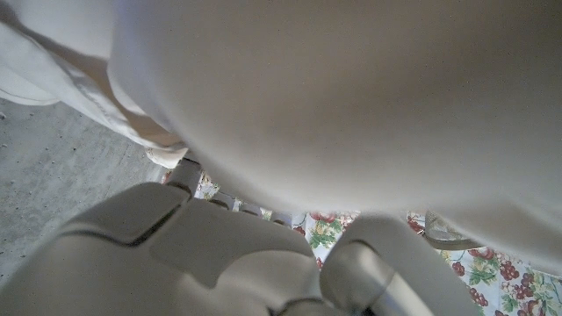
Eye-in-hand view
Input: Please report how much more distance separates the camera from pixel (x=500, y=272) than from pixel (x=45, y=148). (in cm) Number only.
Output: 36.4
Input: Please report how much more distance separates the camera from pixel (x=152, y=173) than from pixel (x=95, y=196). (in cm) Number only.
Output: 17.6
Input: Please report how much more distance separates the camera from pixel (x=477, y=281) than from pixel (x=76, y=165). (in cm) Number only.
Output: 29.7
Input: Compute the norm of the vector from pixel (x=45, y=148) to pixel (x=500, y=272). (in cm) Number only.
Output: 126.0
Input: Is pixel (x=155, y=170) less than 100 cm out from the lens? Answer yes or no.
Output: Yes.
